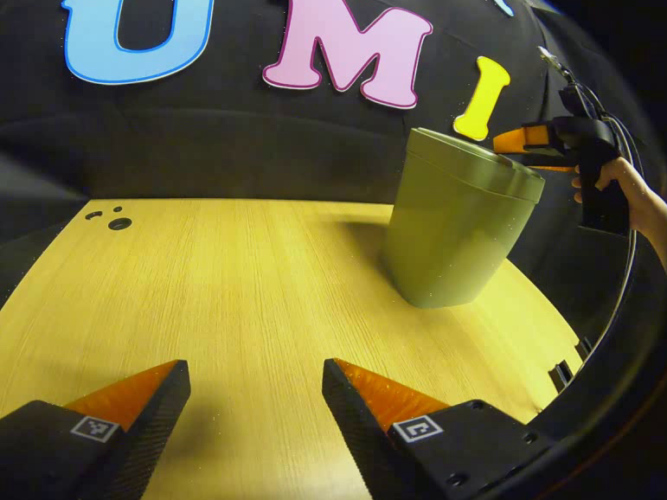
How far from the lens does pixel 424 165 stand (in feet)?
1.31

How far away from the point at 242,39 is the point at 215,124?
209mm

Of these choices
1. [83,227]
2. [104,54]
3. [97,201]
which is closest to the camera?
[104,54]

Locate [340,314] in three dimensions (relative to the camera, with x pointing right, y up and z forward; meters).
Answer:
(0.014, -0.109, 0.407)

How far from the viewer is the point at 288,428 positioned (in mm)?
233

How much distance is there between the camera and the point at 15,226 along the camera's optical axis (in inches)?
12.93

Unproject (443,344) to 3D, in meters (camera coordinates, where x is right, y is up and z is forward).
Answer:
(0.189, -0.168, 0.404)

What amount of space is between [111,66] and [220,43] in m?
0.21

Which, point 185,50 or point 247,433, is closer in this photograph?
point 247,433

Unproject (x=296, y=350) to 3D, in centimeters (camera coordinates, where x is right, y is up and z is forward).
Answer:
(-4.0, -14.5, 33.0)

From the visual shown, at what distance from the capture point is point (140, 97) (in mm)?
352

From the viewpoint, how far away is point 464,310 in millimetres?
489

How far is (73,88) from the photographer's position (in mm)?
260

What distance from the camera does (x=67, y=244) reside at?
356 millimetres

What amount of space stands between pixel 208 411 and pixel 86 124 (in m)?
0.62

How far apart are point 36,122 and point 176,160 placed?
1.186 ft

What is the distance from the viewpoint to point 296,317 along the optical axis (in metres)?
0.38

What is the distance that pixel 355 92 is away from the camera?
49.2cm

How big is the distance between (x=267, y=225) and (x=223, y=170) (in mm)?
173

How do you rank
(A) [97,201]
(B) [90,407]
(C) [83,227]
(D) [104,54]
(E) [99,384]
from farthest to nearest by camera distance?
(A) [97,201] → (C) [83,227] → (D) [104,54] → (E) [99,384] → (B) [90,407]

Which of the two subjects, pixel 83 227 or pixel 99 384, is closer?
pixel 99 384

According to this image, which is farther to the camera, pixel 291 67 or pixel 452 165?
pixel 291 67

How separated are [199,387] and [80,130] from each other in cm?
59.2
